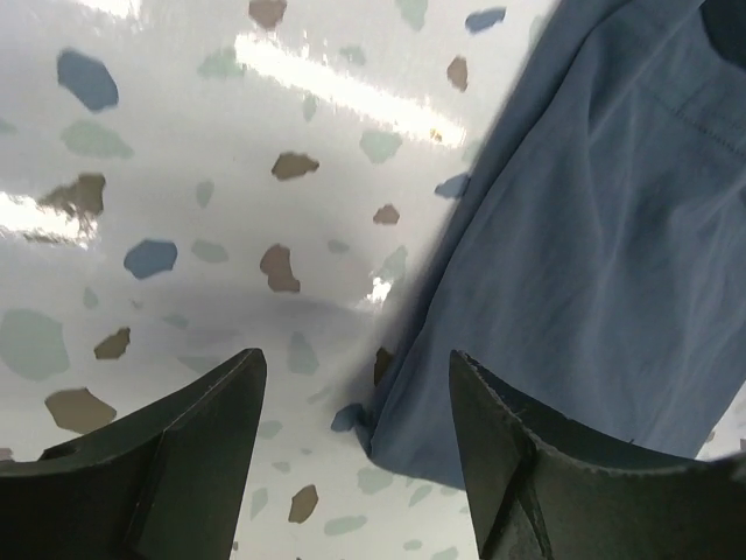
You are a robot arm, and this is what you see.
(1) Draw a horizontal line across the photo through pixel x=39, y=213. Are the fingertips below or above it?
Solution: below
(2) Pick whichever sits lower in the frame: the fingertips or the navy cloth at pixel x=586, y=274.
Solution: the fingertips
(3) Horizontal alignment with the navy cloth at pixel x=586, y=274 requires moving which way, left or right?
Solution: right
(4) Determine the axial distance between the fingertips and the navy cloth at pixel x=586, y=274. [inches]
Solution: 2.1 inches
